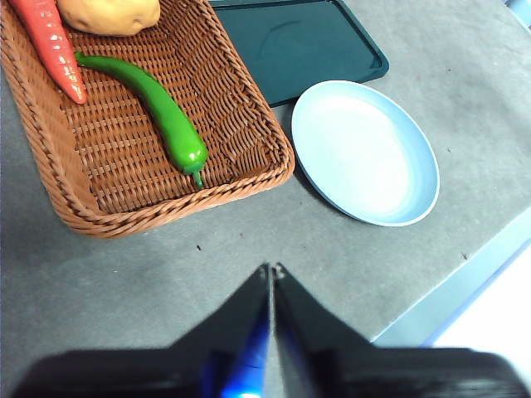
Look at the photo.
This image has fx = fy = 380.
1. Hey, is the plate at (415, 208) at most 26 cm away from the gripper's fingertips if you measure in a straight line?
Nope
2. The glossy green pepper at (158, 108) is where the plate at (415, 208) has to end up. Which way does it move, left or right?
left
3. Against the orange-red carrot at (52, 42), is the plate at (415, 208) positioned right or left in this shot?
right
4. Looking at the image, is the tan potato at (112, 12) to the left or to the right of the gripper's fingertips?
left
